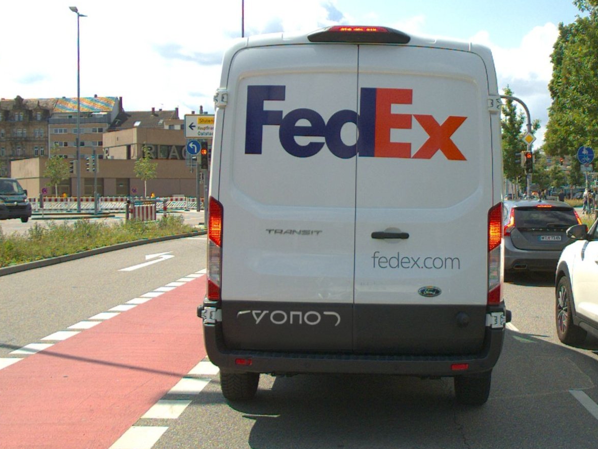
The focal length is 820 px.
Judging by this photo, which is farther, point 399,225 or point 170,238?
point 170,238

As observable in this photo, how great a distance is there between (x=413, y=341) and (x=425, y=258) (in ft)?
1.62

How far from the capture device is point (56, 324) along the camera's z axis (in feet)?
32.1

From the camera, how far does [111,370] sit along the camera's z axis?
7.42m

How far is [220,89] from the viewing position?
5.30 meters

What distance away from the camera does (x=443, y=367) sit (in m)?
5.02

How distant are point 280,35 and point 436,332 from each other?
2073mm

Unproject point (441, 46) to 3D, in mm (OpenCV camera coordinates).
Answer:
(911, -1086, 5167)

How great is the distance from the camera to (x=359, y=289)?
16.6ft

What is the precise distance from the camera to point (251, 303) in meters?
5.19

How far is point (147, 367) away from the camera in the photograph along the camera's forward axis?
7.36 metres

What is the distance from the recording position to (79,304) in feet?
37.5

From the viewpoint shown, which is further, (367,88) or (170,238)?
(170,238)

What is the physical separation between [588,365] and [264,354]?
3687mm

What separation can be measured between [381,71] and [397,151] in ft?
1.66

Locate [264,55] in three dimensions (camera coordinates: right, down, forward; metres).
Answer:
(-0.22, -1.03, 5.27)

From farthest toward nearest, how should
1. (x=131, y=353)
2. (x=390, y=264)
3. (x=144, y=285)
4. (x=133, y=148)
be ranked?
1. (x=133, y=148)
2. (x=144, y=285)
3. (x=131, y=353)
4. (x=390, y=264)

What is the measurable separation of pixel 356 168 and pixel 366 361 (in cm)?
115

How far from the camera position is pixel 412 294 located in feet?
16.7

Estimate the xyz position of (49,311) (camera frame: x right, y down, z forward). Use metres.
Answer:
(-3.12, 1.04, 10.69)

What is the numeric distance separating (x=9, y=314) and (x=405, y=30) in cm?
725

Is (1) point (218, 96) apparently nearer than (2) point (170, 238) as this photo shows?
Yes

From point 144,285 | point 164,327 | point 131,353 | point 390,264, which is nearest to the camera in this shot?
point 390,264
